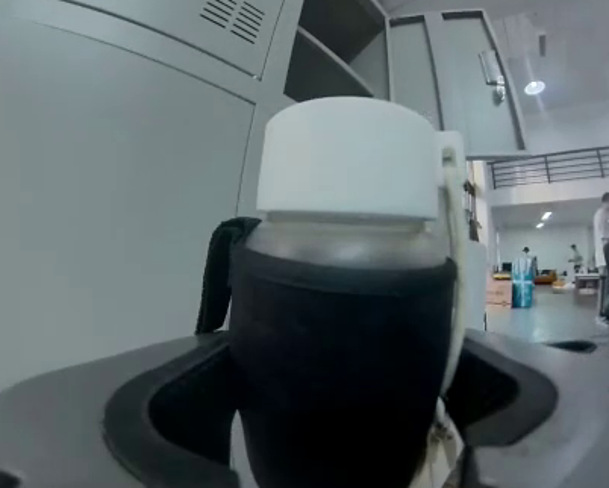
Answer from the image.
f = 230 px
* **cup (x, y):** 341,328
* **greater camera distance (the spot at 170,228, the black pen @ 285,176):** Black pen not found
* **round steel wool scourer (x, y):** No round steel wool scourer in view
* **the spot at 526,150 z distance from camera (mm):** 262
